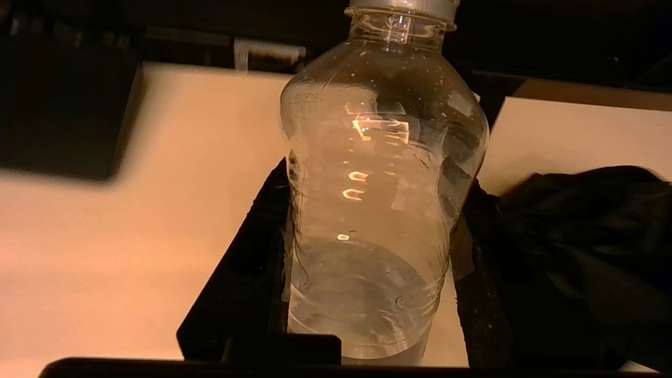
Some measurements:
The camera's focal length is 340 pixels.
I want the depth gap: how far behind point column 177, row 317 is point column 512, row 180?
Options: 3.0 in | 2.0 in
3.0 in
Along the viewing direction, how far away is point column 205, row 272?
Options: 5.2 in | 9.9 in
9.9 in
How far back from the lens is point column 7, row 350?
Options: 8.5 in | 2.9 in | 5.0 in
8.5 in
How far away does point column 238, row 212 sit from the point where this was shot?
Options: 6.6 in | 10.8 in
10.8 in
